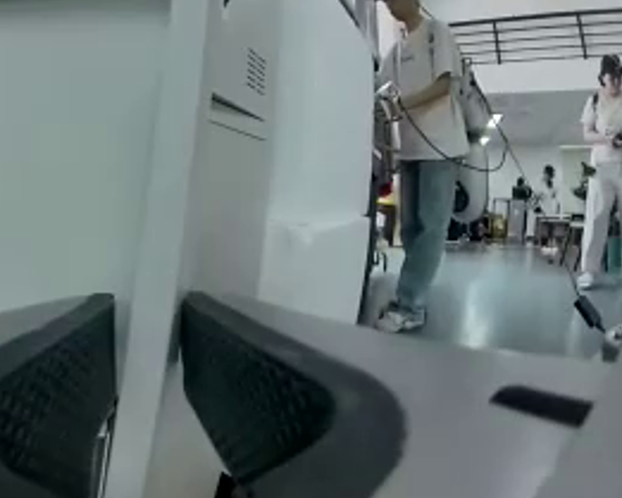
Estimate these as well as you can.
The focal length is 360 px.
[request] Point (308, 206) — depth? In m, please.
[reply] 0.690
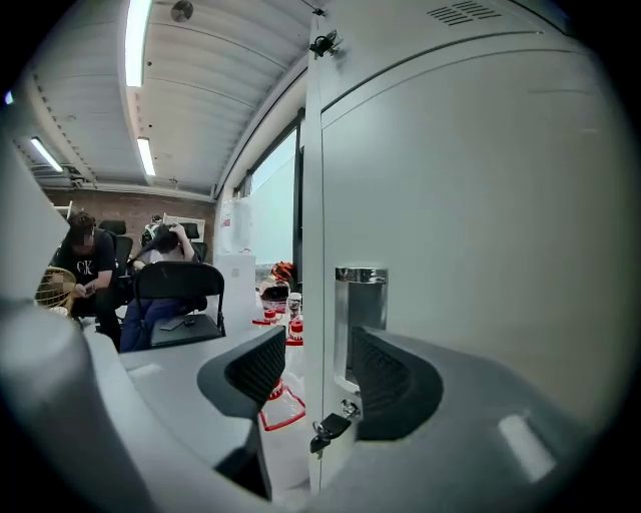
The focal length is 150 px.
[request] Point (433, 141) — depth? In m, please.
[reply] 0.068
